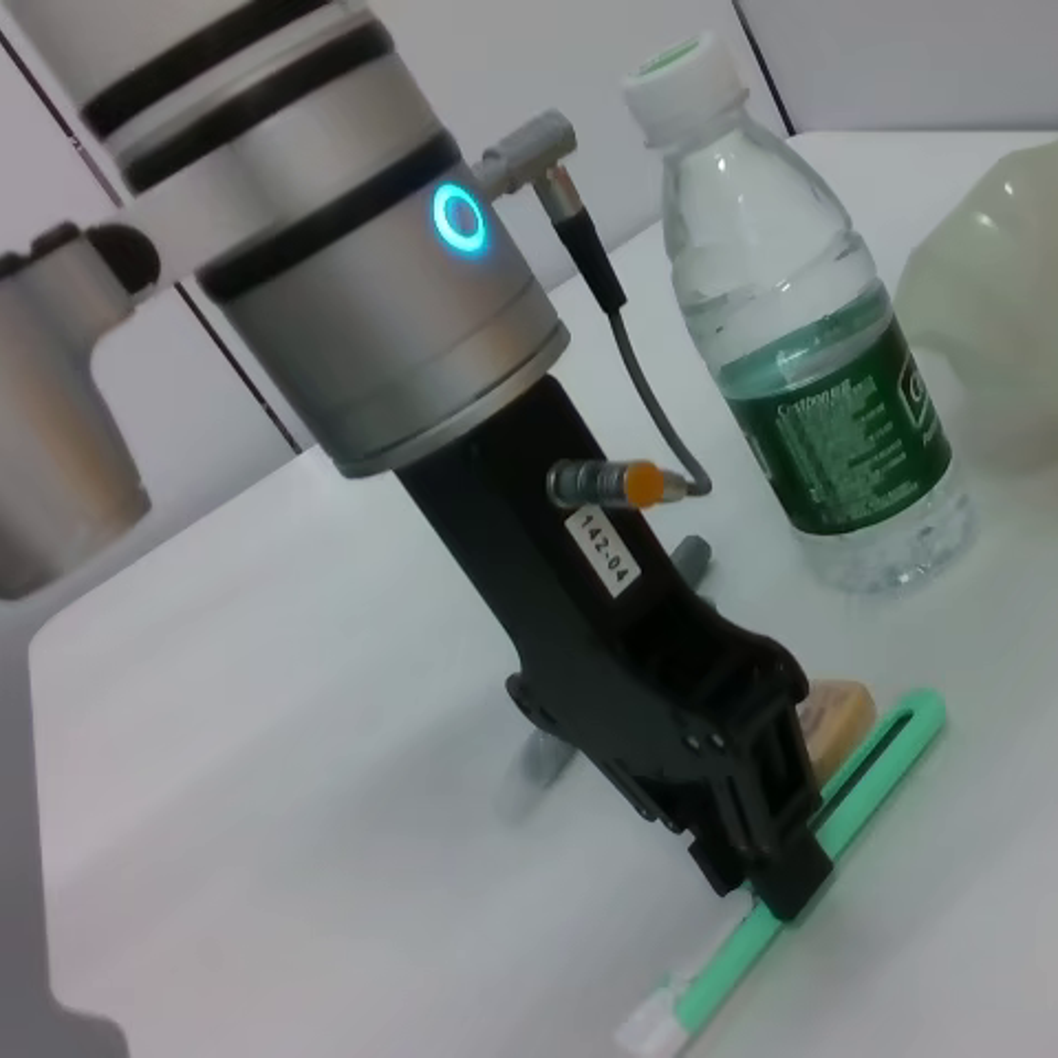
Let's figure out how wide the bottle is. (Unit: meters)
Side to side, the width of the bottle is about 0.057 m.
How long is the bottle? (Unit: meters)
At full length, the bottle measures close to 0.179 m.
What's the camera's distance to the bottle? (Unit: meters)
Seen from the camera, the bottle lies at a depth of 0.389 m.
